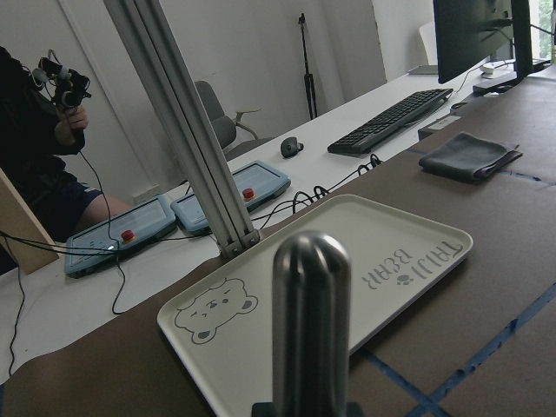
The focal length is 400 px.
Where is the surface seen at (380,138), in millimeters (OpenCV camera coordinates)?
(287, -202, 1130)

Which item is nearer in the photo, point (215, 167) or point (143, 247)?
point (215, 167)

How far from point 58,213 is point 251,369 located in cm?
118.1

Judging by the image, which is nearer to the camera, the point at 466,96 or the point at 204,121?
the point at 204,121

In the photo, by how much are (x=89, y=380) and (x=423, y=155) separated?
0.661 m

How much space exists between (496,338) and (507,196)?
266 millimetres

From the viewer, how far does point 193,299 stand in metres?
0.589

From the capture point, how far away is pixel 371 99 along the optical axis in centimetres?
150.7

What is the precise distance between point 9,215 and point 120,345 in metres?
0.718

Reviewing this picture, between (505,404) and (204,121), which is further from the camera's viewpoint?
(204,121)

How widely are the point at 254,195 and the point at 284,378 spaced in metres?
0.924

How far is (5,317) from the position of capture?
0.921 metres

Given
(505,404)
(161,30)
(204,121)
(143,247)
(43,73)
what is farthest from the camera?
(43,73)

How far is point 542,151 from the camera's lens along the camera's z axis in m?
0.657

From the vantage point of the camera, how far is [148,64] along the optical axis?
50.8 centimetres

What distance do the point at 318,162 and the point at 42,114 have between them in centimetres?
90.2

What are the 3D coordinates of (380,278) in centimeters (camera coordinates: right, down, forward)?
(12.9, 8.6, 51.5)

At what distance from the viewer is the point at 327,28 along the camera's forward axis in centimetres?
255.5

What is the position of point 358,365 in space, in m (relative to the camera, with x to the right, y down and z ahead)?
(0.082, 0.158, 0.414)

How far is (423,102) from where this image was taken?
48.69 inches

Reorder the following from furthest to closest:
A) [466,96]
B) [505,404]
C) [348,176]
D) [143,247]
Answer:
[466,96] > [143,247] > [348,176] > [505,404]

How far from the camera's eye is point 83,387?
504 mm

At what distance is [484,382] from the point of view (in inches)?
14.13
